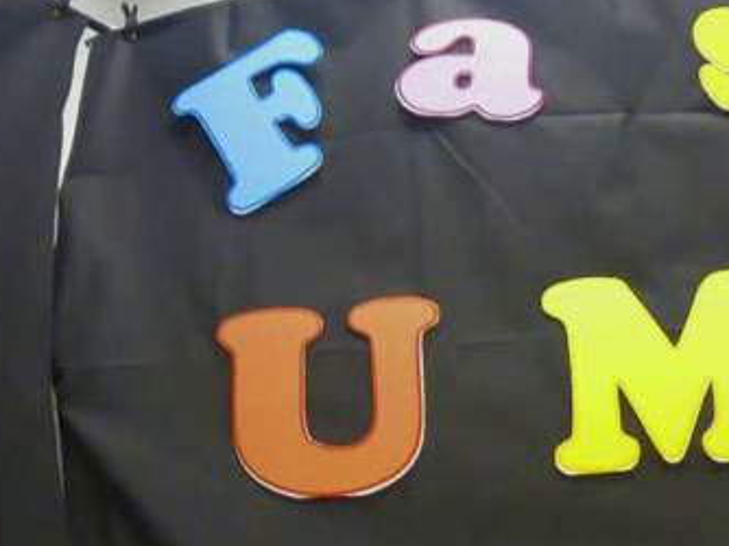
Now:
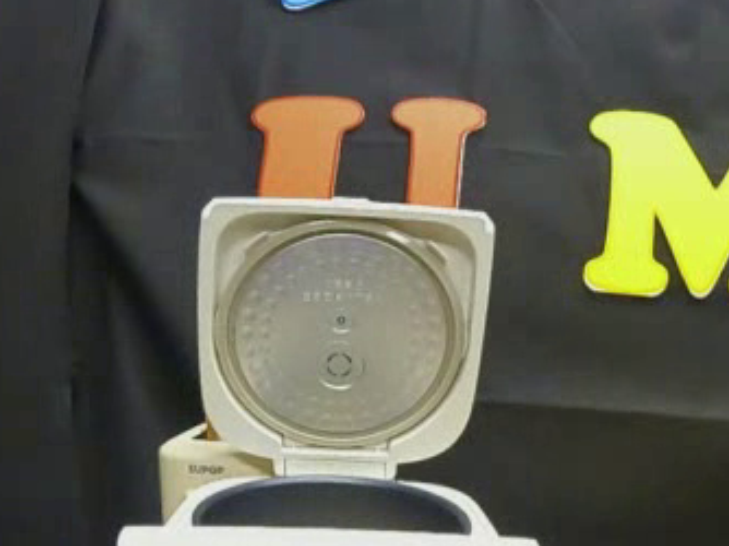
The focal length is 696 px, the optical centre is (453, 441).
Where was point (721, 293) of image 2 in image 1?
[695, 454]
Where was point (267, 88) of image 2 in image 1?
[227, 303]
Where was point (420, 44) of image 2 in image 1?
[366, 239]
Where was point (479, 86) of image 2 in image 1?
[428, 277]
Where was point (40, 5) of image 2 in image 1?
out of view
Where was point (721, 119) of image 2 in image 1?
[670, 268]
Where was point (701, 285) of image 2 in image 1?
[674, 449]
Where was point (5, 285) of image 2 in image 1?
[8, 513]
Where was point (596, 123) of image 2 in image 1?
[547, 299]
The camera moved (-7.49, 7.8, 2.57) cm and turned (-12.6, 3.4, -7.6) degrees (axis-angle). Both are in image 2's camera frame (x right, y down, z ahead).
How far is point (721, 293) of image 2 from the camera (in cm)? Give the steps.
Match in image 1: (695, 454)
Lens distortion: too large to triangulate
Depth ≈ 82.8 cm
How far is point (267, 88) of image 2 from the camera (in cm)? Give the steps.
Match in image 1: (227, 303)
Lens distortion: too large to triangulate
Depth ≈ 79.2 cm
